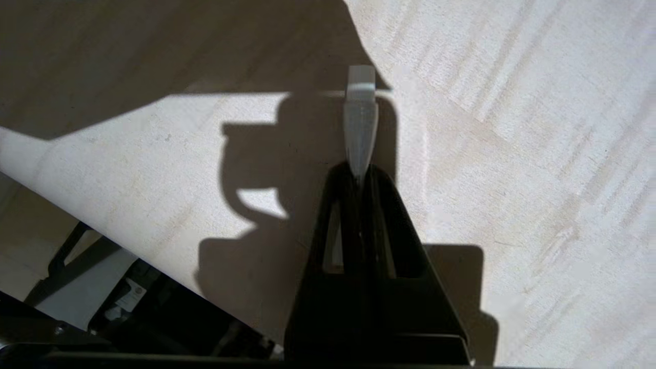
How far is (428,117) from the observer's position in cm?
12.4

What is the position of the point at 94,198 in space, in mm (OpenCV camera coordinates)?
(-93, 5, 127)

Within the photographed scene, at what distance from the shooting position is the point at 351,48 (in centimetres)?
12.0

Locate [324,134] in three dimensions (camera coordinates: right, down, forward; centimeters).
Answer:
(-0.3, -1.9, 12.4)

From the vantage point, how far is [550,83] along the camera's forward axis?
0.407 ft

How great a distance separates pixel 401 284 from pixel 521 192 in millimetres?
80

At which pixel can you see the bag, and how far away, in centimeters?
[360,118], 11.0 centimeters

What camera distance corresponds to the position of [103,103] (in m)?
0.120

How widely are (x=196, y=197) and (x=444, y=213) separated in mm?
97

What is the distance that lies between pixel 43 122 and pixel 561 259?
209 millimetres

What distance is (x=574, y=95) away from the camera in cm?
12.5

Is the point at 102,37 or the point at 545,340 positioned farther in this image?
the point at 545,340

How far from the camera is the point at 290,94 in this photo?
4.78 inches

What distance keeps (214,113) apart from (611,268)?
172mm

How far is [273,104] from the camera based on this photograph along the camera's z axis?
12.2 cm

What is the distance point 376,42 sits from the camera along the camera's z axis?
0.120 m

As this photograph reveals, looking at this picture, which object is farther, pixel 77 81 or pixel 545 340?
pixel 545 340
